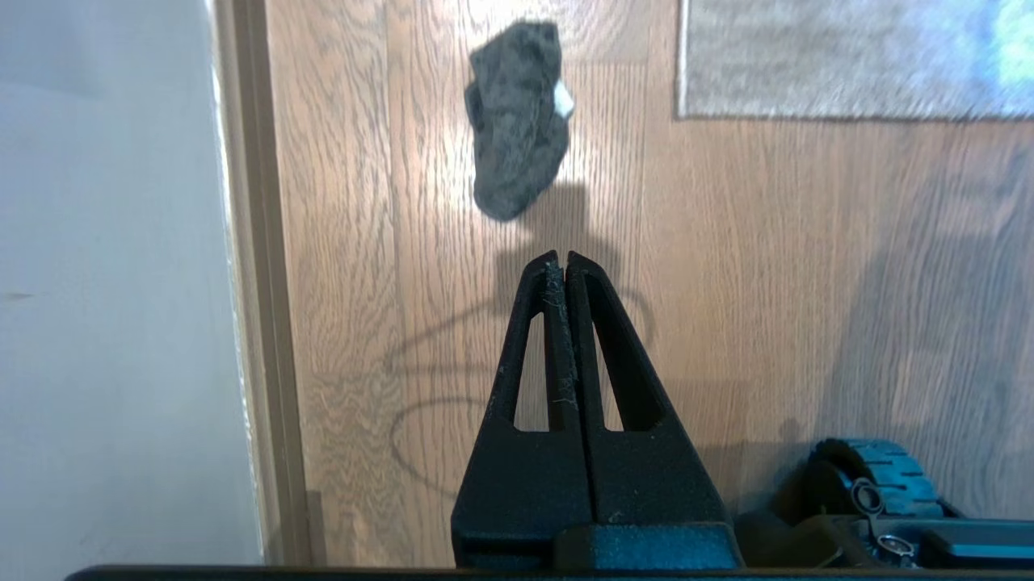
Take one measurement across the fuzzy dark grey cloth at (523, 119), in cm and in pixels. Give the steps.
Actual size ≈ 8.7 cm
Edges: (471, 124), (560, 116)
Apparent size = sqrt((560 - 471)^2 + (124 - 116)^2) = 89 px
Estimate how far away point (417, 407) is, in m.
0.59
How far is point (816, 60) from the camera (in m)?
0.50
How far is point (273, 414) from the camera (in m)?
0.54
